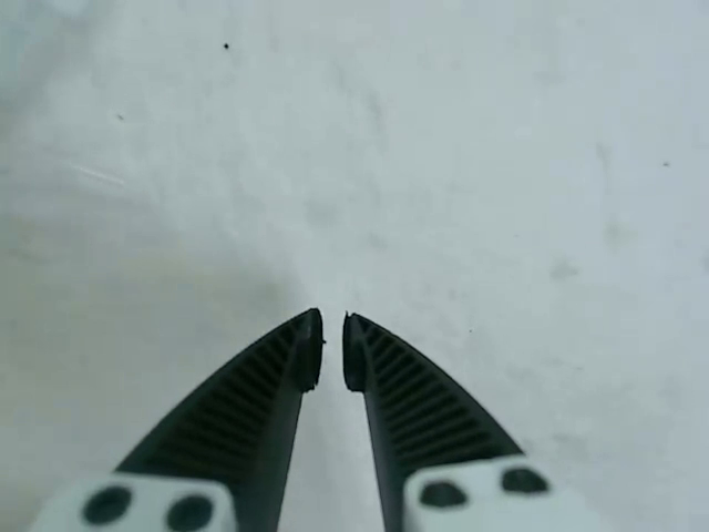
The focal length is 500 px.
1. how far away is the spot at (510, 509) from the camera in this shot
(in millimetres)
Roughly 74 millimetres.
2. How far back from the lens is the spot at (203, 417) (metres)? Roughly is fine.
Approximately 0.10 metres.
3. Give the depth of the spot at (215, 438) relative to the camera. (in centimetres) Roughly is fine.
That's 9 centimetres.
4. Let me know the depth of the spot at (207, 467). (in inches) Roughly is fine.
Looks like 3 inches.
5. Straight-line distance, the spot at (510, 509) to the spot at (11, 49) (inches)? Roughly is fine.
I'd say 7 inches.
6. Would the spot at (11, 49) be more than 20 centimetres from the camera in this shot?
No
